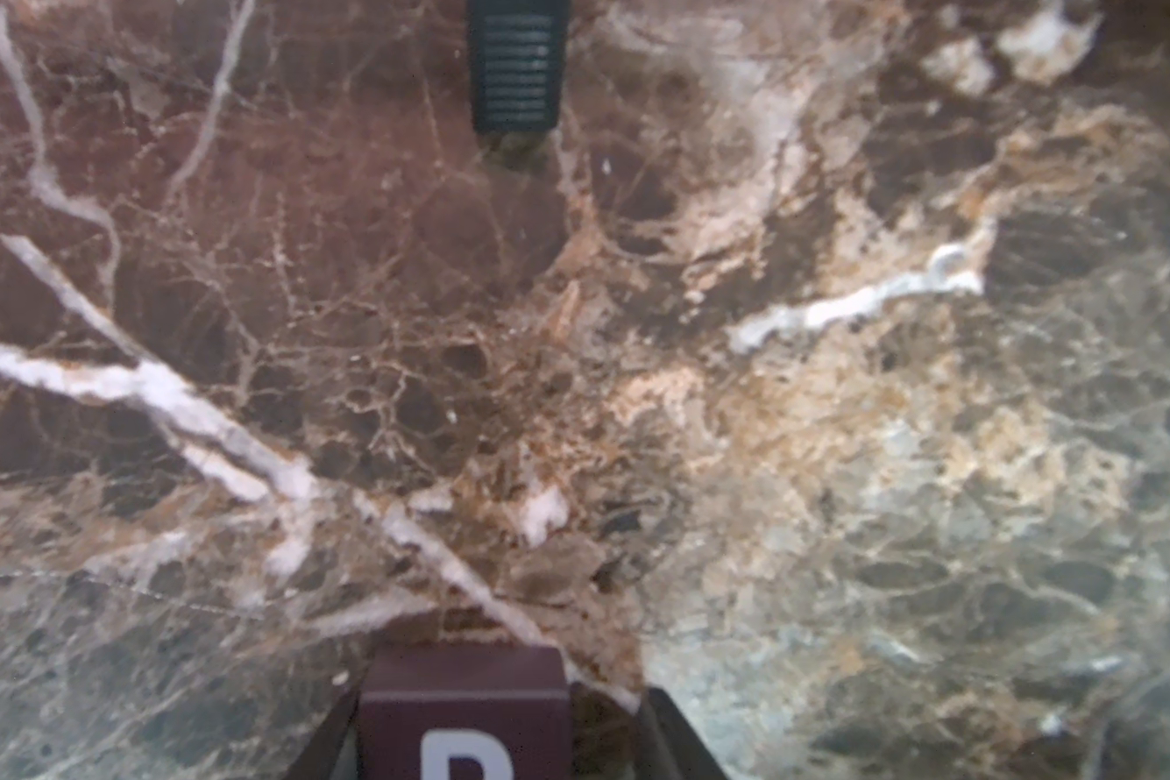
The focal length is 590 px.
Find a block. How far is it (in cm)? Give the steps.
Position in the image: (465, 741)
Opposite edges: (361, 772), (569, 772)
Size in the image = 569 - 361 = 208 px
Real size ≈ 2.9 cm
Distance from the camera = focal length · real size / size in the image = 590 · 2.9 / 208 = 8.2 cm
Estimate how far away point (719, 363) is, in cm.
9.7
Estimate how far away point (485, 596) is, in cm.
9.8
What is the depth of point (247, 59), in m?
0.097
